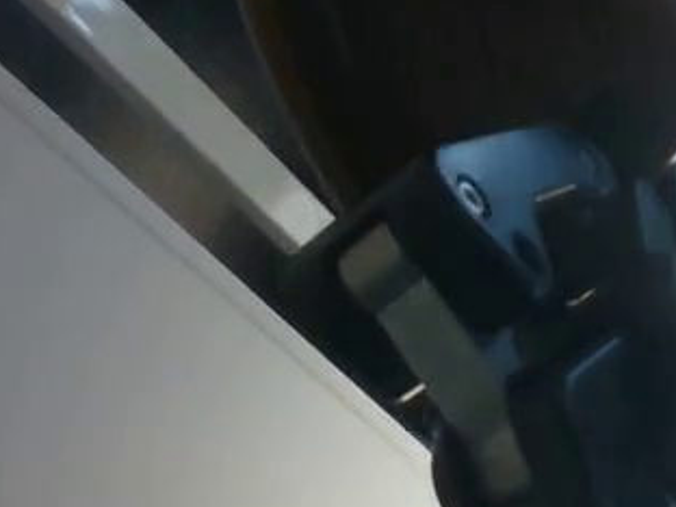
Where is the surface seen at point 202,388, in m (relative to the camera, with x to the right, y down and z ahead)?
(-0.144, 0.144, 1.411)

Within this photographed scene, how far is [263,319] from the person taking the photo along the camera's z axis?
144.6 centimetres

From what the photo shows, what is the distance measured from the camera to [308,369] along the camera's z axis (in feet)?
4.89

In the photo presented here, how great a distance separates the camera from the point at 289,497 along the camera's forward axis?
4.899 feet

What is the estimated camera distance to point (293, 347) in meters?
1.48

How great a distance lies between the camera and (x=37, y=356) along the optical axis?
4.234ft

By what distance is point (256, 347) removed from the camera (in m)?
1.45

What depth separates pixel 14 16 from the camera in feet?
5.84

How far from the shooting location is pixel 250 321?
56.75 inches

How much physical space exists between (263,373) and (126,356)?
171 millimetres

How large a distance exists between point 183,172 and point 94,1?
24.5 cm

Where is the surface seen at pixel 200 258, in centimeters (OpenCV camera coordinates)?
(-14.3, 0.6, 139.8)

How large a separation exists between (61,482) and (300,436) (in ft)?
0.97

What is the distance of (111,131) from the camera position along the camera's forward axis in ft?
5.94

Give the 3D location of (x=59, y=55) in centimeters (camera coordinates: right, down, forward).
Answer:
(-36.5, -26.0, 181.1)
